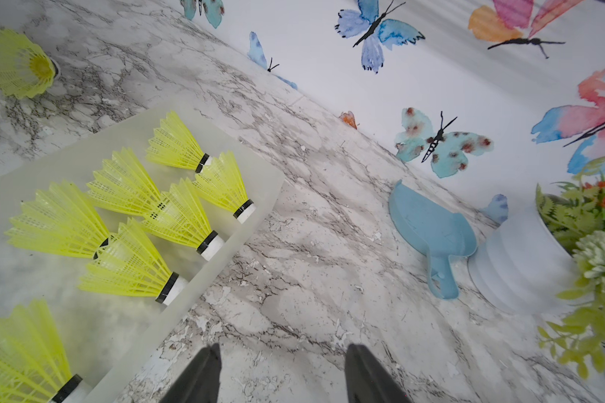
Q1. hmm, the stray shuttlecock at (129, 270)... left of my hand or right?
A1. Left.

Q2. hmm, the neon yellow shuttlecock at (20, 70)... left of my hand or right?
A2. Left.

Q3. The stray shuttlecock at (129, 270): how far in front of the fingers, along the direction the hand points?
A3. Around 9 centimeters.

Q4. How far past the fingertips, in the pointing direction, is the neon yellow shuttlecock at (20, 70)?
A4. Around 23 centimeters.

